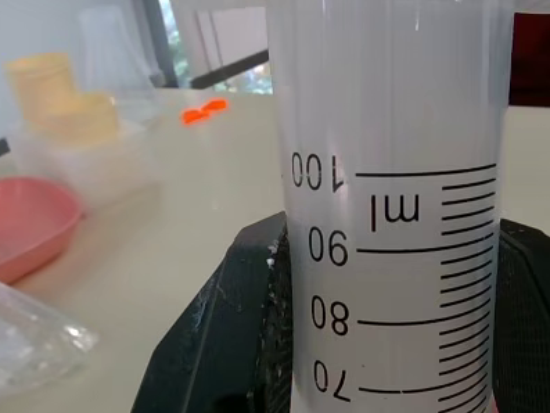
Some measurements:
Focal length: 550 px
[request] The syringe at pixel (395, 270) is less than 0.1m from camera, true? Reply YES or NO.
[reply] YES
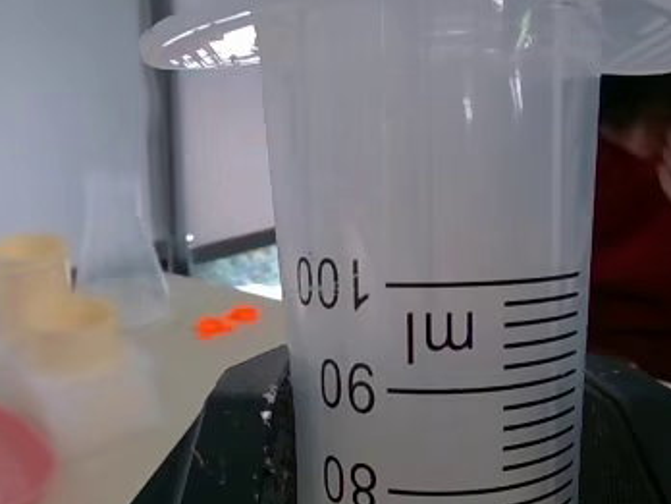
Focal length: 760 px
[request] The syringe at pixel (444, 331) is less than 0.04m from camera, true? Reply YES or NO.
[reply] NO
